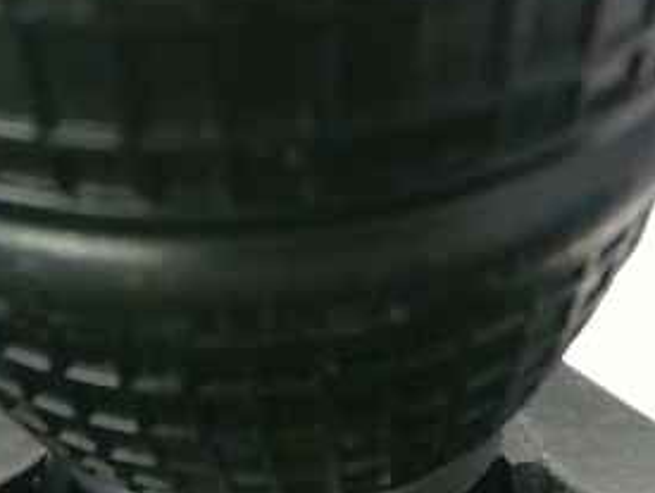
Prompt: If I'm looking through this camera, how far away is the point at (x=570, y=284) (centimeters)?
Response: 6.2

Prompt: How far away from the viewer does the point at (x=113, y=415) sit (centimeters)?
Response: 6.3

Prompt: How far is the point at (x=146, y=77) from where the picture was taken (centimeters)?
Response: 4.6

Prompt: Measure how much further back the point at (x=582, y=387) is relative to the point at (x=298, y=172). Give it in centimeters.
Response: 4.4

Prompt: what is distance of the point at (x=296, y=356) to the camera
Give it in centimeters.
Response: 5.8

